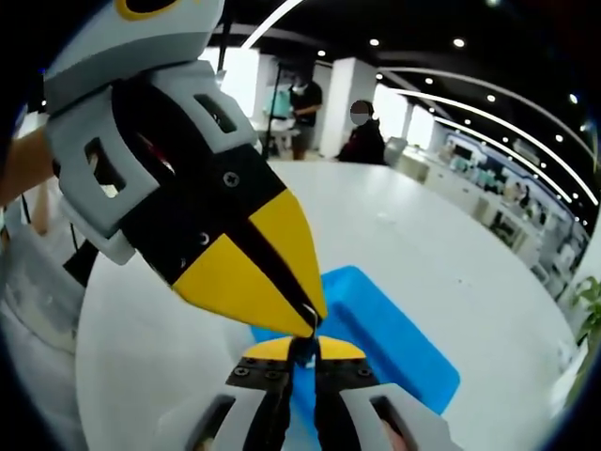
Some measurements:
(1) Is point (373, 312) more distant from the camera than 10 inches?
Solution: no
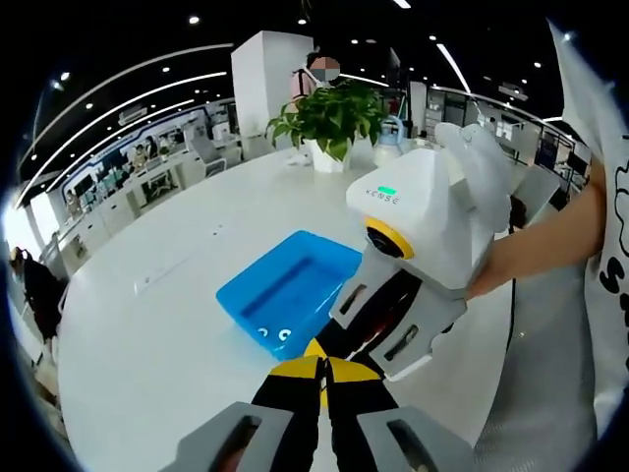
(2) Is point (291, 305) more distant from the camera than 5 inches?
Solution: yes
